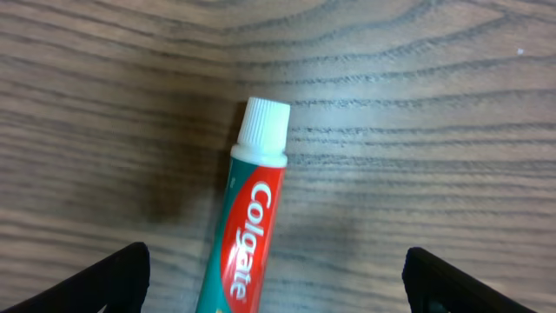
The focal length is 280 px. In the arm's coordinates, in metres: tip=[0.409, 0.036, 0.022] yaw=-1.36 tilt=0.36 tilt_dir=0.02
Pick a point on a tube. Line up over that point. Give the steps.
Tube: pixel (234, 275)
Where the gripper would land: (274, 245)
Error right in the image ~ -0.014 m
Error up in the image ~ -0.008 m
Image right, in the arm's axes = (cos(yaw), sin(yaw)) = (cos(-1.36), sin(-1.36)) = (0.209, -0.978)
Image up, in the arm's axes = (-sin(yaw), cos(yaw)) = (0.978, 0.209)
Move = error right * image right + error up * image up = -0.014 * (0.209, -0.978) + (-0.008) * (0.978, 0.209) = (-0.011, 0.012) m
New position = tip + move = (0.409, 0.036) + (-0.011, 0.012) = (0.398, 0.048) m
Distance to move = sqrt((-0.011)**2 + 0.012**2) = 0.016 m
Already lined up (within 0.02 m)? 0.016 < 0.02, so yes
